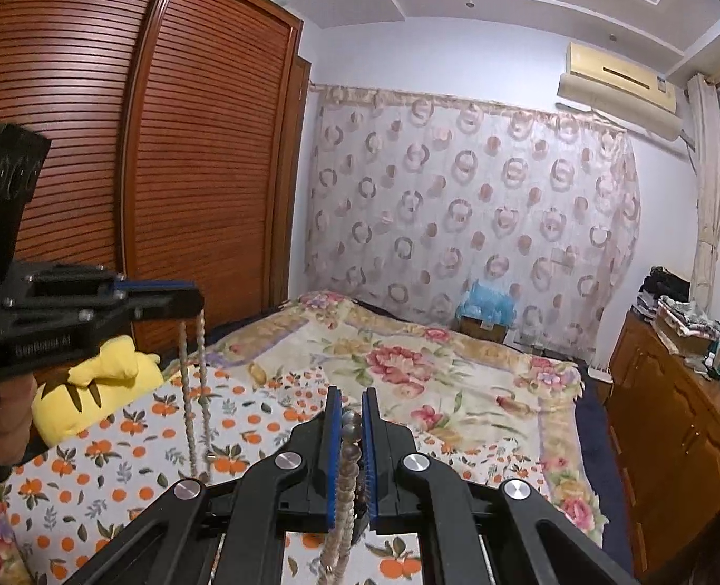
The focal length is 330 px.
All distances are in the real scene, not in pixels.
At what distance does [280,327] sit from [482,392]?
818mm

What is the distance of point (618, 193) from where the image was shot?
147.6 cm

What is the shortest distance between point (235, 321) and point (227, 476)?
3.343ft

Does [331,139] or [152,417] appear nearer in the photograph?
[152,417]

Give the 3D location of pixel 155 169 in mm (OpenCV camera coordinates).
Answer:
(-613, -386, 795)

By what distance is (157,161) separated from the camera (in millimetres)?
794

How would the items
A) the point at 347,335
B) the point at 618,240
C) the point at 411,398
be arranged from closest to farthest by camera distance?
the point at 411,398 → the point at 347,335 → the point at 618,240

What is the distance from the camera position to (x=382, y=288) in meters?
2.31

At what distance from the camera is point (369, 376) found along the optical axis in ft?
3.60

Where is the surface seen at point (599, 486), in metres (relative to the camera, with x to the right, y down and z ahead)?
(0.693, 0.532, 0.609)

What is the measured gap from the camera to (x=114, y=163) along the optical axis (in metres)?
0.69

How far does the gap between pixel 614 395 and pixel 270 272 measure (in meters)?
2.16

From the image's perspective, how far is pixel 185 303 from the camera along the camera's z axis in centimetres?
15.6

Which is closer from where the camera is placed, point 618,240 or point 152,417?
point 152,417

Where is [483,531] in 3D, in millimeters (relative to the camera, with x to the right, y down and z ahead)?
(31, 58, 60)

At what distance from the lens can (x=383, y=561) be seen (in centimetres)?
25.5

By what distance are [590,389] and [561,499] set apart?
0.71m

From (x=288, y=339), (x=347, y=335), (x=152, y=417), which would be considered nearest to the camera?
(x=152, y=417)

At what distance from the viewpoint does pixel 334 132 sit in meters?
2.16

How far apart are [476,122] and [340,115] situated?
95.5cm

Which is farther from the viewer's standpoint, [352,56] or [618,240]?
[352,56]

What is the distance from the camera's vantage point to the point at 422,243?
83.71 inches

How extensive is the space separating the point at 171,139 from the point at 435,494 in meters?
1.10
